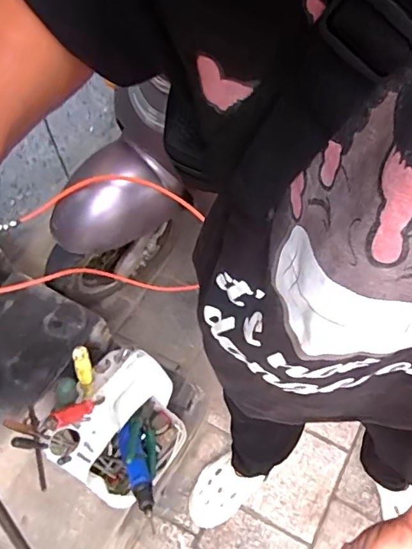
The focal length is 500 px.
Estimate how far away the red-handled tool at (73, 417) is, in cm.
77.9
